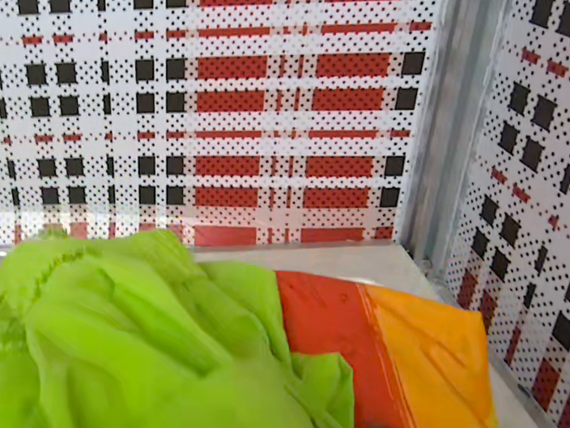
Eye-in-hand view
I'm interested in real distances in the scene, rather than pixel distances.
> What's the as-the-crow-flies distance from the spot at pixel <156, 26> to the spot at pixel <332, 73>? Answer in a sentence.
Measured in 3D, the distance from the spot at pixel <156, 26> to the spot at pixel <332, 73> is 17.4 cm.
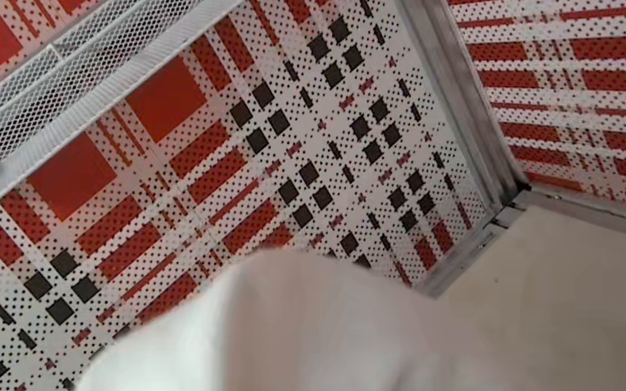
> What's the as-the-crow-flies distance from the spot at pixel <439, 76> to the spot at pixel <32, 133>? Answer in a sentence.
Measured in 3D, the distance from the spot at pixel <439, 76> to the spot at pixel <32, 133> is 46.2 cm.
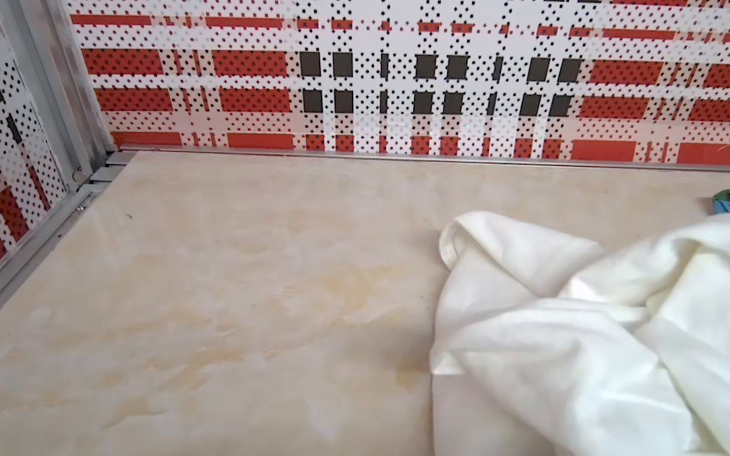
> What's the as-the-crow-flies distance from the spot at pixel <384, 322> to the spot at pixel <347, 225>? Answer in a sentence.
Measured in 3D, the distance from the spot at pixel <384, 322> to the spot at pixel <347, 225> is 10.2 cm.
